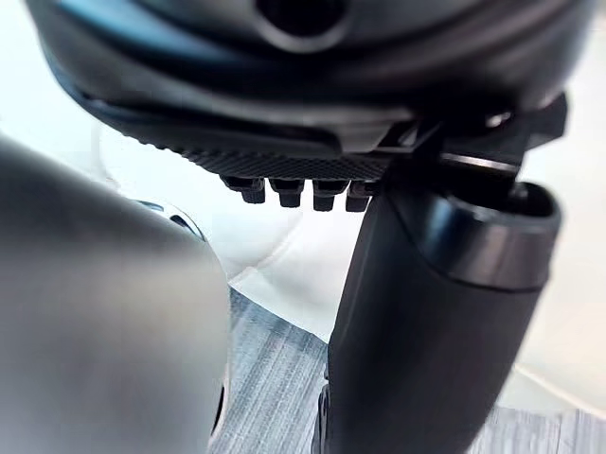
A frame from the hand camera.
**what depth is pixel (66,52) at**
4.1 cm.

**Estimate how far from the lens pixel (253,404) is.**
61.7 cm.

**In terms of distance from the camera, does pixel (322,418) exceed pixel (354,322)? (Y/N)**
Y.

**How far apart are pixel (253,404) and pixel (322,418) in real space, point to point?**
61.3 cm.

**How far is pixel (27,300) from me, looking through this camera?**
7.2 cm.

